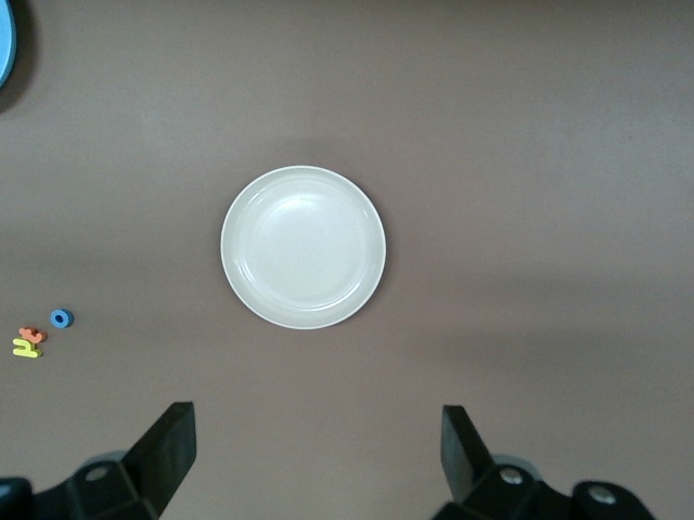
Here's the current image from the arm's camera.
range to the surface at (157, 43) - 0.494 m.
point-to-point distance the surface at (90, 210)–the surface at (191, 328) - 0.198 m.
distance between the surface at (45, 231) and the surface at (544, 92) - 0.645 m.
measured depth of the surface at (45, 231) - 0.541 m.
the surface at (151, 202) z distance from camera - 0.528 m.
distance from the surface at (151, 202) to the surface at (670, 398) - 0.712 m.
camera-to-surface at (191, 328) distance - 0.555 m.
